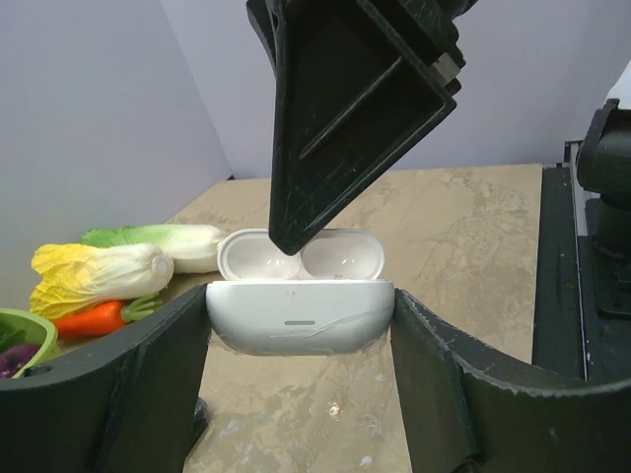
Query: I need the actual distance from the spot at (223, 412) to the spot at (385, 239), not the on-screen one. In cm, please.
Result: I get 30.3 centimetres.
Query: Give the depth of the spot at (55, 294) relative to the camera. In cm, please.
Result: Depth: 52.1 centimetres.
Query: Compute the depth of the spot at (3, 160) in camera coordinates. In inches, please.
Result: Depth: 22.3 inches.
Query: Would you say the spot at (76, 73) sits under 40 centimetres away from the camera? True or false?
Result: false
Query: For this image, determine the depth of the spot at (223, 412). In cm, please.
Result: The depth is 36.8 centimetres.
